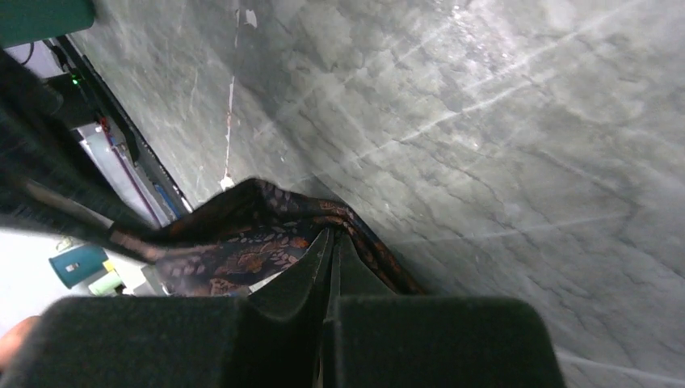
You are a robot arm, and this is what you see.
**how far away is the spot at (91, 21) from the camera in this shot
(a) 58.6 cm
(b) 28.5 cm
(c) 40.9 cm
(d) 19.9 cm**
(b) 28.5 cm

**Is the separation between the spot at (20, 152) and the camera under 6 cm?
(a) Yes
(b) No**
(b) No

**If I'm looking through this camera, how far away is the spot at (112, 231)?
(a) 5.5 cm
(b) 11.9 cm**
(b) 11.9 cm

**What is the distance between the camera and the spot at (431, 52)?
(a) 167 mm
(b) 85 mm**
(b) 85 mm

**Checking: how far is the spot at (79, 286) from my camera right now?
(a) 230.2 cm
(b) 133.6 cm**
(a) 230.2 cm

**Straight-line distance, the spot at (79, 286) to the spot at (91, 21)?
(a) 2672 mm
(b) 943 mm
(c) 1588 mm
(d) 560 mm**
(a) 2672 mm

